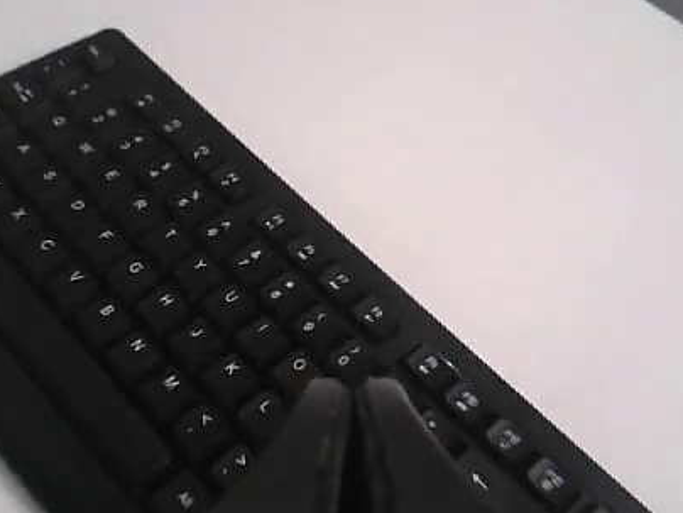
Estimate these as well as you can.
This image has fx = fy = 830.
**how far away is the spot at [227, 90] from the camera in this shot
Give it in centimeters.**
41.7

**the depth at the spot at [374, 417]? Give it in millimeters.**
102

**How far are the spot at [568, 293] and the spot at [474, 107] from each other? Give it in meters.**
0.120

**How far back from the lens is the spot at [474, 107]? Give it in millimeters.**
434

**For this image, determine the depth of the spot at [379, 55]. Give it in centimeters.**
45.1

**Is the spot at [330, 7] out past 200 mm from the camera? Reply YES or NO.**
YES.

